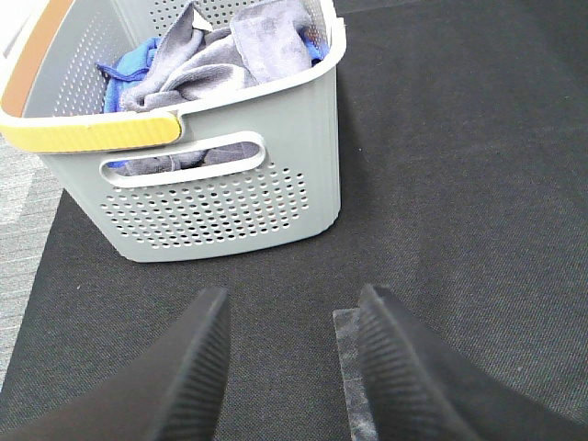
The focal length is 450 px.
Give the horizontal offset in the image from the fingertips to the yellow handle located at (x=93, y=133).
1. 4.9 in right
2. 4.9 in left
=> 2
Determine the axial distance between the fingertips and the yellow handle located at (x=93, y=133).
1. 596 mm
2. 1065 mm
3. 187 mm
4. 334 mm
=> 3
